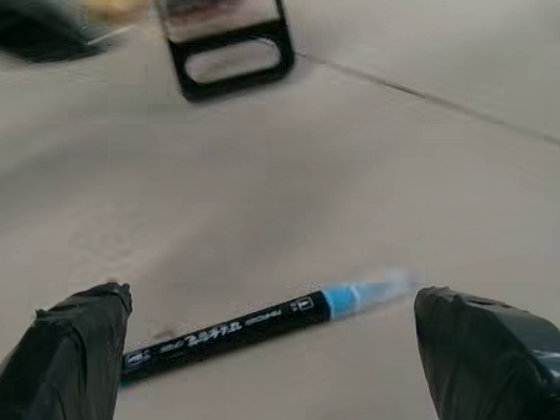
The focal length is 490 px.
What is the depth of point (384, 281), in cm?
18.3
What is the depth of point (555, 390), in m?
0.060
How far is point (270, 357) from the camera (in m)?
0.170
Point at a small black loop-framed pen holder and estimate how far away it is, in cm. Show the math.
Location: (214, 8)
Edge pixels: (164, 35), (284, 8)
Apparent size = sqrt((284 - 164)^2 + (35 - 8)^2) = 123 px
Actual size: about 7.5 cm
Depth = focal length * actual size / apparent size = 490 * 7.5 / 123 = 29.9 cm
